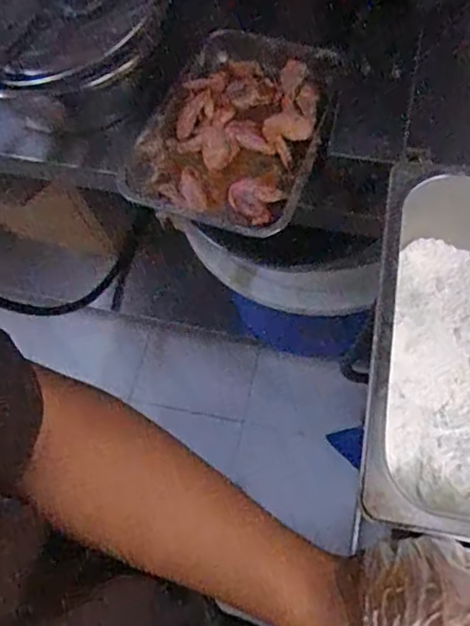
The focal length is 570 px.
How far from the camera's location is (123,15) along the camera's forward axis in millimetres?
719

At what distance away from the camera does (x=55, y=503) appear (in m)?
0.38

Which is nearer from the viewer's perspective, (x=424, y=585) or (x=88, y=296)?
(x=424, y=585)

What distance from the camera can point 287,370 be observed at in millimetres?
1390

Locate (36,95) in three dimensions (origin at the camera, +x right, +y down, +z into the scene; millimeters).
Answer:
(-229, -252, 653)

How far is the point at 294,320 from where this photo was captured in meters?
1.34

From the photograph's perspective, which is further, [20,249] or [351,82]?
[20,249]

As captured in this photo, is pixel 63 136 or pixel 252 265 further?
pixel 252 265

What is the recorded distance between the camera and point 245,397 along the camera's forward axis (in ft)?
4.72

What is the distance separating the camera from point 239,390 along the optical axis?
1.44 m

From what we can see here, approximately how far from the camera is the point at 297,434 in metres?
1.41

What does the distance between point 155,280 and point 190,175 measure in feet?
2.24

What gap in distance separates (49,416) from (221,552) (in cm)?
15.0

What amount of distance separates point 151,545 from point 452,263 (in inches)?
16.32

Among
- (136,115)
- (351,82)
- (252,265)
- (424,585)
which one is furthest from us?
(252,265)

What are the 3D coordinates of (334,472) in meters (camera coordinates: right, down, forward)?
(0.244, 0.387, 1.397)

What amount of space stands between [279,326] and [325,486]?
0.41 m

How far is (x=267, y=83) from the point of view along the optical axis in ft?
2.42

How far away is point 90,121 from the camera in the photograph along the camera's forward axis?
0.73m

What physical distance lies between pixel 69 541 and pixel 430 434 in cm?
31.9

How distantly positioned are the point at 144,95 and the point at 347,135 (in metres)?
0.27

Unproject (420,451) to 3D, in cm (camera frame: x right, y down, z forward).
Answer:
(16.7, 12.3, 50.9)

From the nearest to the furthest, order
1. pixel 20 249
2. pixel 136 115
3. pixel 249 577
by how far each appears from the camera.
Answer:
pixel 249 577, pixel 136 115, pixel 20 249
